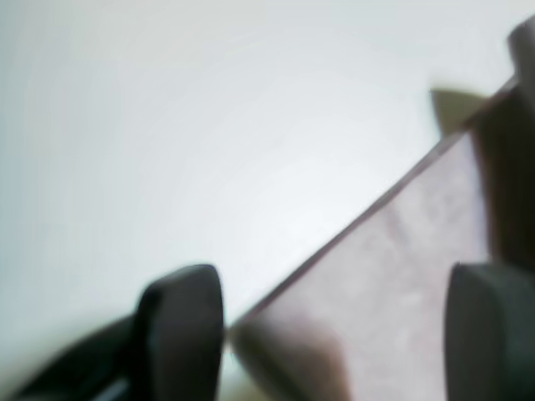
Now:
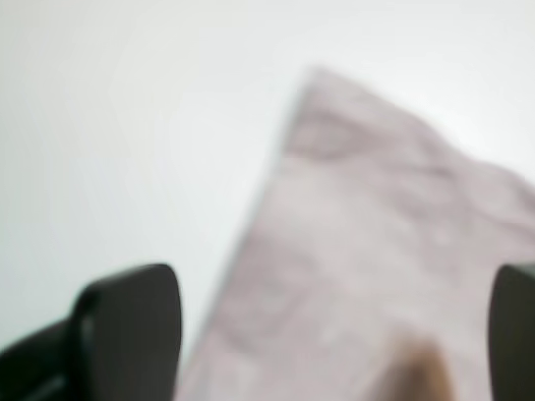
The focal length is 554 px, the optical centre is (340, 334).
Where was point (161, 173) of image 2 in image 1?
[398, 81]
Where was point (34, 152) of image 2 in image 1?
[314, 18]
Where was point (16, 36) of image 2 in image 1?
out of view
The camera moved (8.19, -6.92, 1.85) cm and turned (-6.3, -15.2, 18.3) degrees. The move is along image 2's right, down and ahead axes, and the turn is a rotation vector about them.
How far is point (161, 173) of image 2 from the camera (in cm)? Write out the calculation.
Same point in image 1: (398, 81)
Lens distortion: small
Without the rotation = (398, 81) rotated by (6.3, 15.2, -18.3) degrees = (455, -41)
Parallax in x = 455 - 161 = 294 px
Pixels from centre = 455 - 340 = 115 px
Depth = (focal length · move right - pixels from centre · move ahead) / parallax = (554 · 8.19 - 115 · 1.85) / 294 = (4537.26 - 212.75) / 294 = 4324.51 / 294 = 14.7 cm
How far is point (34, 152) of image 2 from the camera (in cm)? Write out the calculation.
Same point in image 1: (314, 18)
Lens distortion: small
Without the rotation = (314, 18) rotated by (6.3, 15.2, -18.3) degrees = (347, -65)
Parallax in x = 347 - 34 = 313 px
Pixels from centre = 347 - 340 = 7 px
Depth = (focal length · move right - pixels from centre · move ahead) / parallax = (554 · 8.19 - 7 · 1.85) / 313 = (4537.26 - 12.95) / 313 = 4524.31 / 313 = 14.5 cm
